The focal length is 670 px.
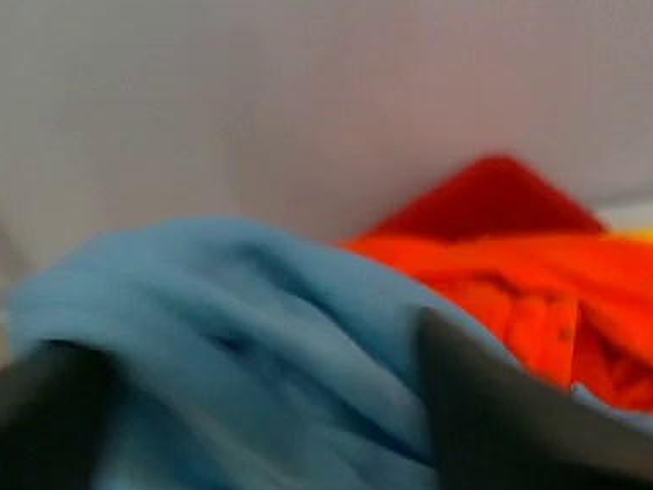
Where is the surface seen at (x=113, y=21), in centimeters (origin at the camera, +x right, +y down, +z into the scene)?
(-11.9, -12.7, 36.4)

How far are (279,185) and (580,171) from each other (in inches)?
9.19

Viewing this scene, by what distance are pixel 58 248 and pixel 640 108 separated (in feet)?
1.43

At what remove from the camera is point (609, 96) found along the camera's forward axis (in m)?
0.47

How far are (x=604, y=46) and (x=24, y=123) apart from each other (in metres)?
0.37

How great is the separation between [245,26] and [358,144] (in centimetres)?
12.1

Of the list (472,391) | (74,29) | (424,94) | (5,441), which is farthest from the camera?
(424,94)

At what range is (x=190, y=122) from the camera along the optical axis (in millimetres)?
424

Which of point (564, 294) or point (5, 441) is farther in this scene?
point (564, 294)

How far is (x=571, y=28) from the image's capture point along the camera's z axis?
1.396ft

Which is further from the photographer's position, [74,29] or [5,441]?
[74,29]

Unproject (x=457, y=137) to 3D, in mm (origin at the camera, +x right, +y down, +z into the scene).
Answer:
(91, -78, 477)

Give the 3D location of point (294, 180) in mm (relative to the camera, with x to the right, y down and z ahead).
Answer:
(-23, -50, 479)

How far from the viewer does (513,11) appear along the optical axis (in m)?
0.41

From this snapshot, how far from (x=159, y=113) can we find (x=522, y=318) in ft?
0.83

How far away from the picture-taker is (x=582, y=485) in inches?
2.86

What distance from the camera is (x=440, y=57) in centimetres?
42.4

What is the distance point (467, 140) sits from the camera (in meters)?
0.48

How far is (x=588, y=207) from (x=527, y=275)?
17.8 cm

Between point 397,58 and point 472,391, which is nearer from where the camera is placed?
point 472,391

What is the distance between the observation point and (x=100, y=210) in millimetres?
465

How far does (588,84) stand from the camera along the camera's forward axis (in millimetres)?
463

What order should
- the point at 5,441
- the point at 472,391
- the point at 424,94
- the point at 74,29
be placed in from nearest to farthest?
the point at 5,441 → the point at 472,391 → the point at 74,29 → the point at 424,94
